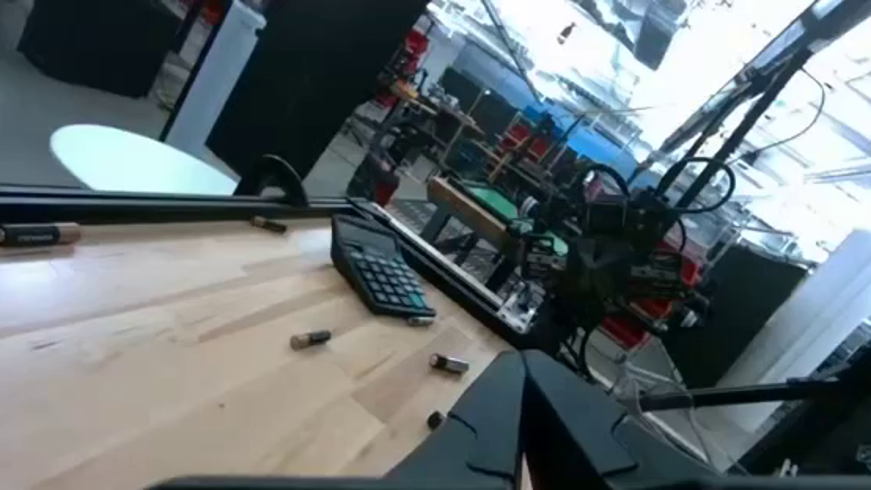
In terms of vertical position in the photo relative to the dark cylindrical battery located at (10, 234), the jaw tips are further down.
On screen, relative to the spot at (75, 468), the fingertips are higher.
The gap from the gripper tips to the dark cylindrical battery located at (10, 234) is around 39 cm.
